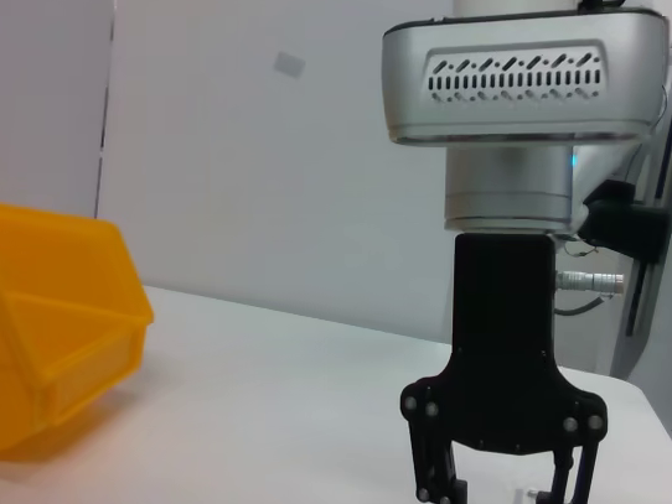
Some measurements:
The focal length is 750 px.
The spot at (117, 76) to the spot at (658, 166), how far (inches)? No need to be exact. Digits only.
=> 67
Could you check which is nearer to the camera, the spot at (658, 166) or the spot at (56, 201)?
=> spot at (56, 201)
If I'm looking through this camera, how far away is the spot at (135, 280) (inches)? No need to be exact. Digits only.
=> 21
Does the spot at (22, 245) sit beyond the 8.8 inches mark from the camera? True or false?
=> True
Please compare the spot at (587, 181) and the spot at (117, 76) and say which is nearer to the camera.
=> spot at (117, 76)
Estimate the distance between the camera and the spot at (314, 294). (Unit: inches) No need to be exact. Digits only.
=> 33
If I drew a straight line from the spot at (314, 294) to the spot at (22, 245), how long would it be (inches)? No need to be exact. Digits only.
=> 15
